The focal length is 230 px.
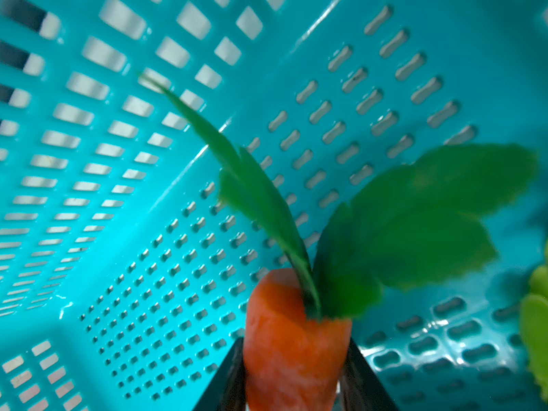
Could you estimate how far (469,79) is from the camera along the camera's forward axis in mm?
69

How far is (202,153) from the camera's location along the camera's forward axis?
11.6cm

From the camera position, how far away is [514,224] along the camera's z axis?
0.069 m

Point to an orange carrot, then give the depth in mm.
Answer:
(294, 348), 63 mm

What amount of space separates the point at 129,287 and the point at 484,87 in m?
0.197

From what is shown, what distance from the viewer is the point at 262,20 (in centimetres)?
8.1

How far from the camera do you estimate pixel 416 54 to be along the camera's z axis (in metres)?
0.075

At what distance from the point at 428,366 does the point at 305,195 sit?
0.269 feet

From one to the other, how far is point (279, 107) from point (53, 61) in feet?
0.221

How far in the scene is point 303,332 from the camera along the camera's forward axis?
6.4 centimetres

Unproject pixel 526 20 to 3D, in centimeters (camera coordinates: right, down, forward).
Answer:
(6.8, -4.7, 6.0)

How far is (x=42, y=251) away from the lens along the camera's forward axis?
0.122m

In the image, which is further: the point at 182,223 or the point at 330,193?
the point at 182,223

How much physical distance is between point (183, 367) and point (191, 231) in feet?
0.277

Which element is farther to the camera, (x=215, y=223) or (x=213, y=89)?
(x=215, y=223)

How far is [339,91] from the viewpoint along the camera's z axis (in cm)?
8.6

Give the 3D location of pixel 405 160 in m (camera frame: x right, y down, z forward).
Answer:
(0.047, -0.015, 0.080)

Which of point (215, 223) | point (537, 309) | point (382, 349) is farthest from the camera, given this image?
point (215, 223)
